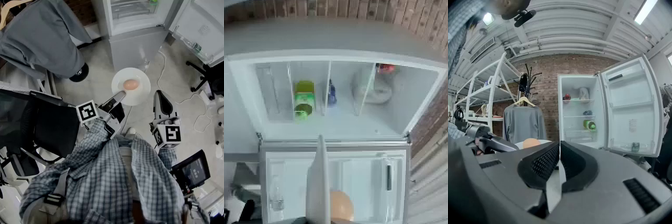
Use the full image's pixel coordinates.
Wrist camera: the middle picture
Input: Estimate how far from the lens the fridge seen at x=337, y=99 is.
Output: approx. 0.992 m
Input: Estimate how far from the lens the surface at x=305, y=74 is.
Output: approx. 0.996 m
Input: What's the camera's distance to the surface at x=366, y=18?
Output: approx. 0.922 m
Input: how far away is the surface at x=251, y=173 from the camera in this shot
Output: approx. 1.530 m
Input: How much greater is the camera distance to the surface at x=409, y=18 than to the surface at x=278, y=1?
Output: approx. 0.153 m
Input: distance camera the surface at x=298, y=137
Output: approx. 0.775 m
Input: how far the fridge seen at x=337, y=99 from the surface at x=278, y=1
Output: approx. 0.664 m
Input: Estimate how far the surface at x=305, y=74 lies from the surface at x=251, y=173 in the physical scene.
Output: approx. 1.301 m
